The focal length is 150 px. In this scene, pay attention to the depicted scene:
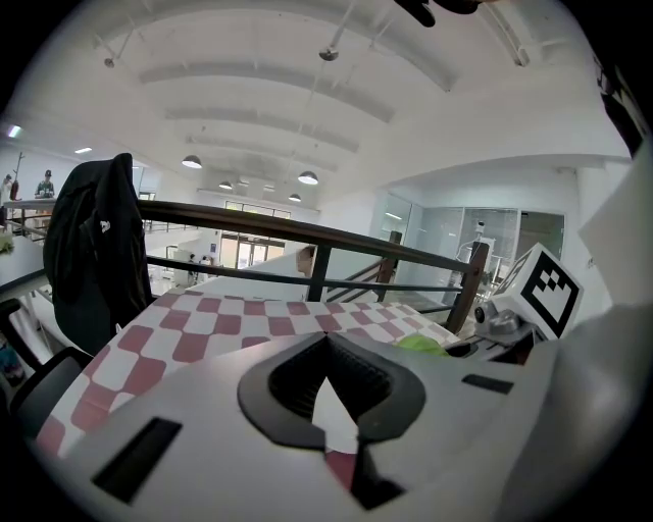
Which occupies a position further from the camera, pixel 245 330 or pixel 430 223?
pixel 430 223

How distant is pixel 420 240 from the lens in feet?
13.025

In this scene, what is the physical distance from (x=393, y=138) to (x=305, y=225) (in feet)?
10.791

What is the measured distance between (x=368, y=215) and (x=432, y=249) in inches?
79.04

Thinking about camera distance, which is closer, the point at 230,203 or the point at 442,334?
the point at 442,334

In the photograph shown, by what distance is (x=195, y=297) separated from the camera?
1.261 ft

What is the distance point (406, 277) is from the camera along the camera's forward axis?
415.9cm

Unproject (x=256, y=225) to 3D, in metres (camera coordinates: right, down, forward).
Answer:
(-0.242, -0.117, 0.506)

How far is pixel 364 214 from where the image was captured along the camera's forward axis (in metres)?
3.564

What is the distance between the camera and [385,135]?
2.669m

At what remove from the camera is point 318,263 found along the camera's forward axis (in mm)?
621

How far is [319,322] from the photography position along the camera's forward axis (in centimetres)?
43.5

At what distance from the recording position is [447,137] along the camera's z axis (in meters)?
1.437

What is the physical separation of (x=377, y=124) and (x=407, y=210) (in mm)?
2308

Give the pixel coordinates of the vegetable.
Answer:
(420, 346)

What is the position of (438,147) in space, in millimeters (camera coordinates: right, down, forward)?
(1592, -1590, 1604)

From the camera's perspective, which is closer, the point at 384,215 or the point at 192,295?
the point at 192,295

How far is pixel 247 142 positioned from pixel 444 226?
20.103ft
